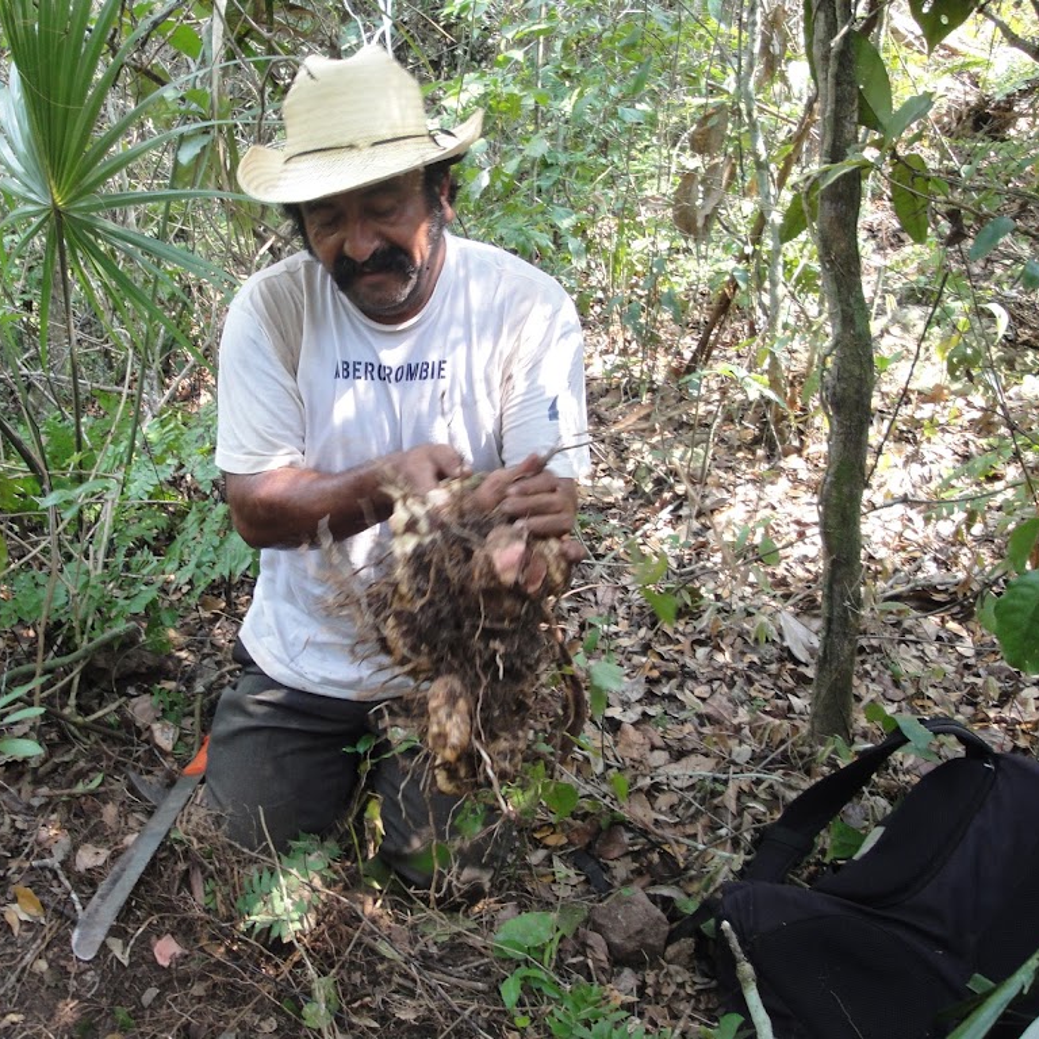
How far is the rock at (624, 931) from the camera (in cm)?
227.3
